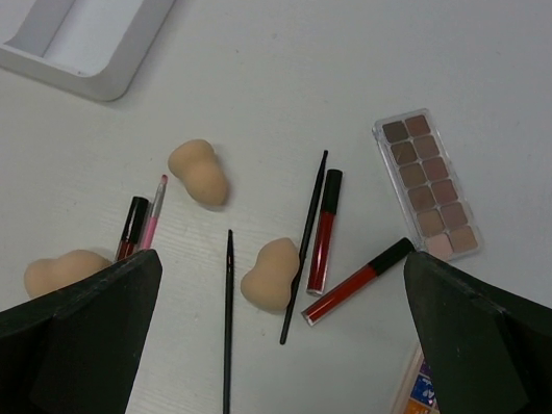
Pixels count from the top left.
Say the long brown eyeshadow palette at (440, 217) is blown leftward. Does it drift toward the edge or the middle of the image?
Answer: the middle
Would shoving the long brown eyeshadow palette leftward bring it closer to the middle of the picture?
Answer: yes
